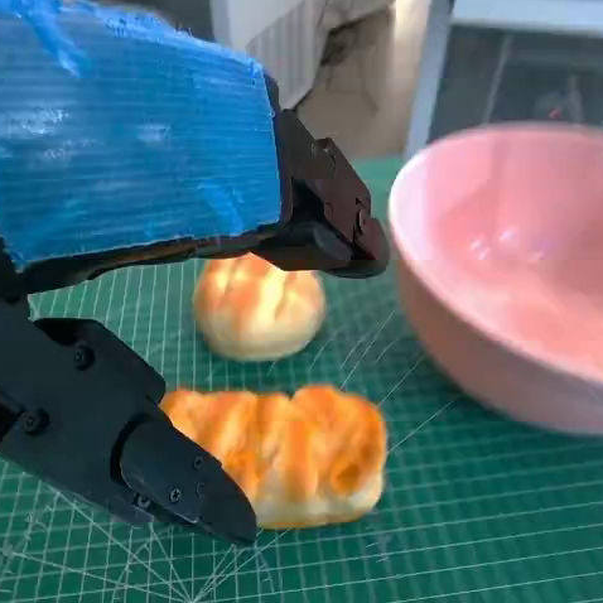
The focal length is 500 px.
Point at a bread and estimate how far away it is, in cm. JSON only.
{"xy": [305, 454], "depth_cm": 21.1}
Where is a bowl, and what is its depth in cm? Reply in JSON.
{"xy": [541, 236], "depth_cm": 32.1}
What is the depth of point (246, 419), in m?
0.22
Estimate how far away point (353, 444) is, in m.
0.22
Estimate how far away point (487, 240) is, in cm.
32.4
